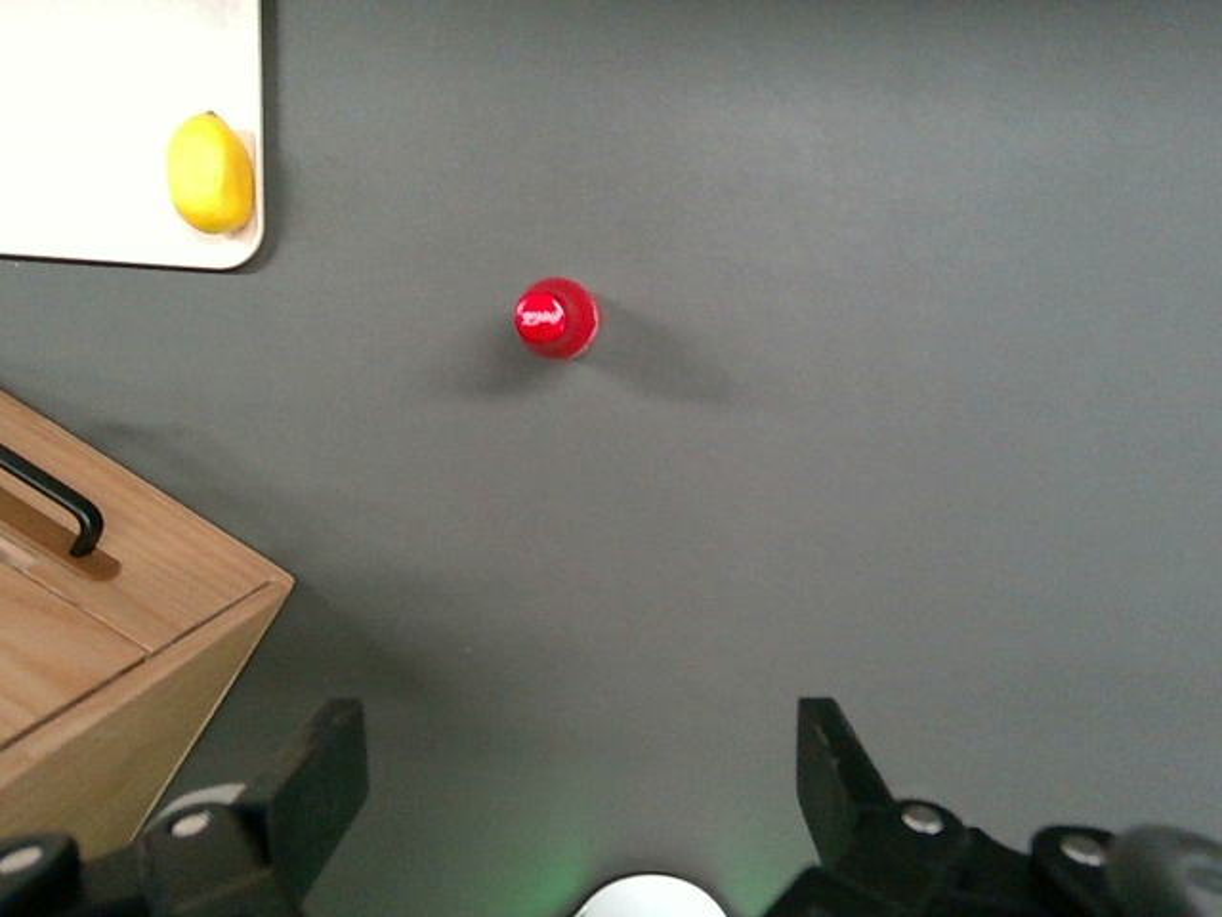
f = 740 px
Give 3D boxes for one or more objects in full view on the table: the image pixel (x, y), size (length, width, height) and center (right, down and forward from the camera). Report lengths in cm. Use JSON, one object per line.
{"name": "red bottle", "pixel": [556, 318], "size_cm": [4.7, 4.2, 18.6], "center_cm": [-2.9, -9.3, 48.5]}

